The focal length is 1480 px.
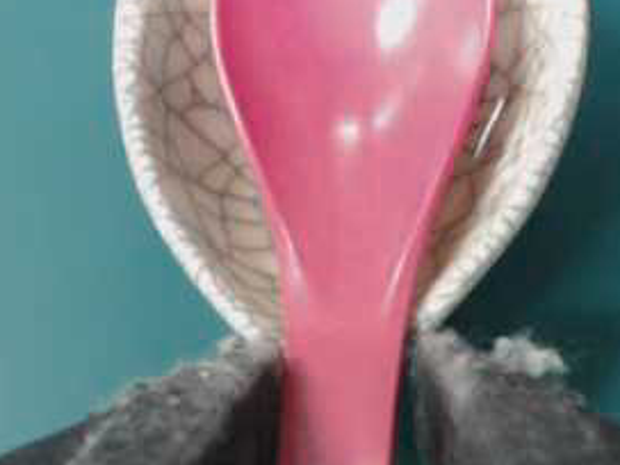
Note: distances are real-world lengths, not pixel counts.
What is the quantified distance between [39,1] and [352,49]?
0.06 meters

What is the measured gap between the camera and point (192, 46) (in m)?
0.20

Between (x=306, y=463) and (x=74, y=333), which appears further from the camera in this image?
(x=74, y=333)

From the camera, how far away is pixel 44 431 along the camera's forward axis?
19.4 cm

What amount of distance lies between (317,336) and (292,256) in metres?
0.01

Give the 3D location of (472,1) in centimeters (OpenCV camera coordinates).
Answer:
(2.1, -3.0, 19.5)

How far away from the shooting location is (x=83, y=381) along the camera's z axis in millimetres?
199

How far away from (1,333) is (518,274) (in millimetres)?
71

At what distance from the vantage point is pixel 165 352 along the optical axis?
0.20 metres

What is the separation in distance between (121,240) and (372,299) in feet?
0.15

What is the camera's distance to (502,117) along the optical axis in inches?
7.67

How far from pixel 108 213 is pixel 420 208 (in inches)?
2.02

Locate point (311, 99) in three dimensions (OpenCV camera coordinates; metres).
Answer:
(0.000, -0.017, 0.195)

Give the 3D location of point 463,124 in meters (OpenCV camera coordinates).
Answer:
(0.020, -0.014, 0.189)

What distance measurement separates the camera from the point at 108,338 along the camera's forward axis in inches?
7.95

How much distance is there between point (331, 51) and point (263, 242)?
0.03 metres

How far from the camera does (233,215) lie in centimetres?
19.4

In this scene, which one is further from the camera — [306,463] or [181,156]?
[181,156]

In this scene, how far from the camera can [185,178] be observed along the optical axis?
19.1 centimetres

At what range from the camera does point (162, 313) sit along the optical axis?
0.668 ft
